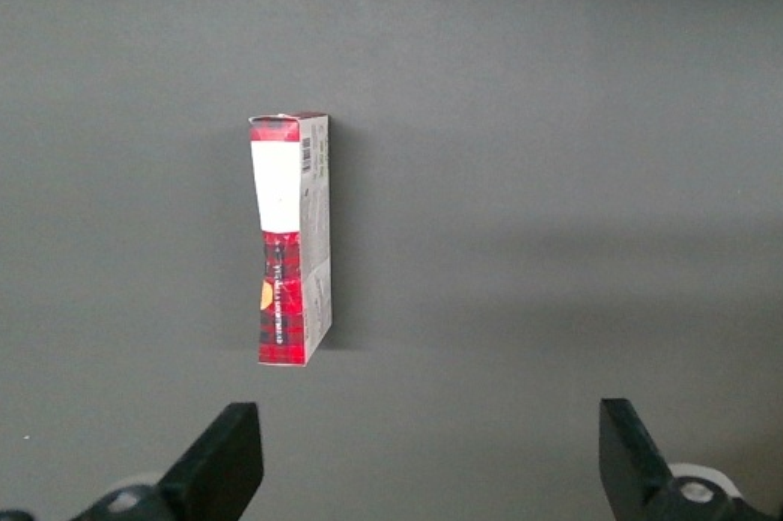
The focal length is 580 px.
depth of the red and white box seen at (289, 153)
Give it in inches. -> 16.9
